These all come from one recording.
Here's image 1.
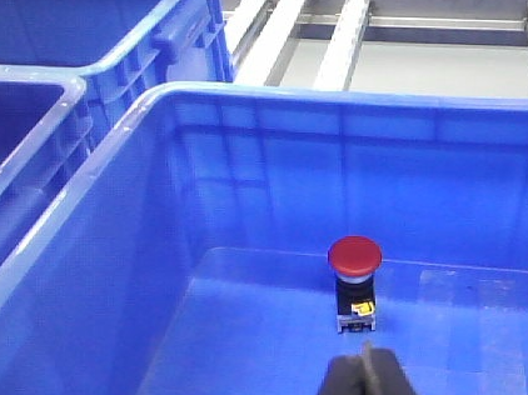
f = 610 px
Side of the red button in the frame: right.
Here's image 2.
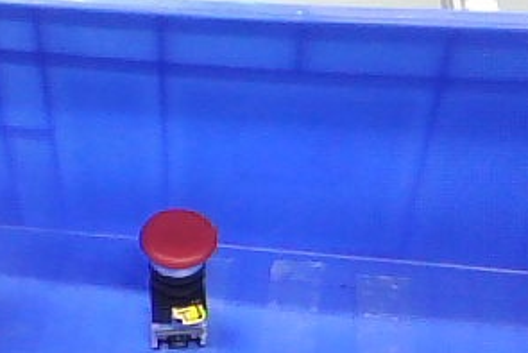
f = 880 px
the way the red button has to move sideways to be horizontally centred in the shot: right.
